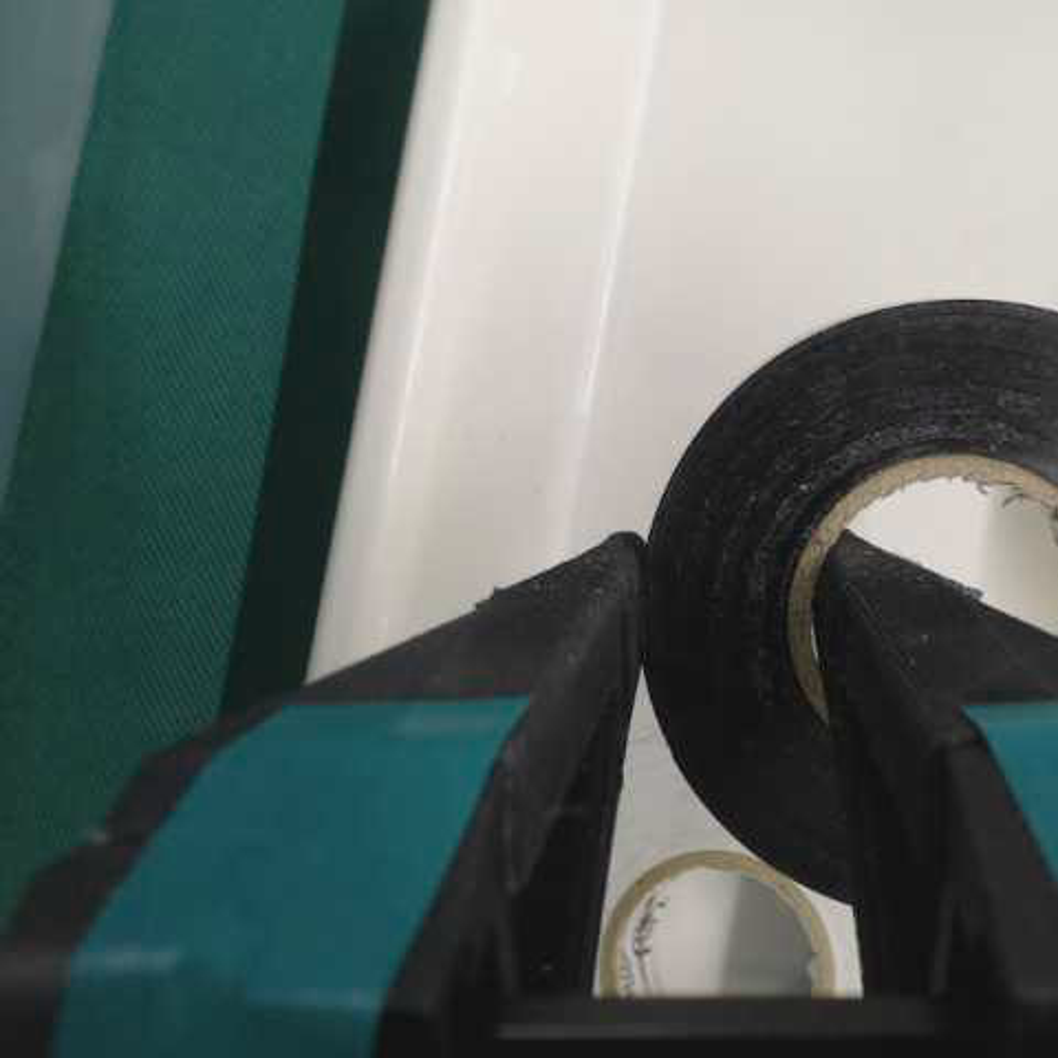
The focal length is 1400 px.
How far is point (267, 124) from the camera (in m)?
0.261
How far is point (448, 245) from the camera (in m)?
0.213
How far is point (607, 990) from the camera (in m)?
0.219
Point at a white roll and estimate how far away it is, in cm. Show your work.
Pixel: (717, 951)
Edges: (613, 924), (821, 924)
Size in the image = 821 - 613 = 208 px
Real size ≈ 3.2 cm
Depth = focal length * real size / size in the image = 1400 * 3.2 / 208 = 21.5 cm
